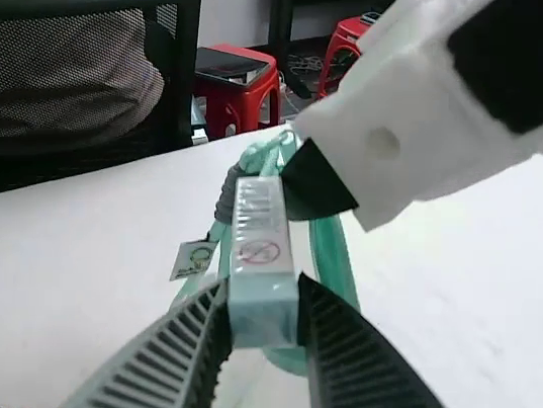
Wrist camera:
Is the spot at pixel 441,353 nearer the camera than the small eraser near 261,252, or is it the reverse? the small eraser near 261,252
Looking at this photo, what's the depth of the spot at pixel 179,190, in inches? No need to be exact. 19in
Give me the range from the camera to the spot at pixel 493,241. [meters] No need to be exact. 0.44m
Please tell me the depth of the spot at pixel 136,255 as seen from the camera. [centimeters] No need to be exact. 42cm
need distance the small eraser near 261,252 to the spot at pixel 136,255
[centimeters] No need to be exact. 32cm
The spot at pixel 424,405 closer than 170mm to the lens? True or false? true
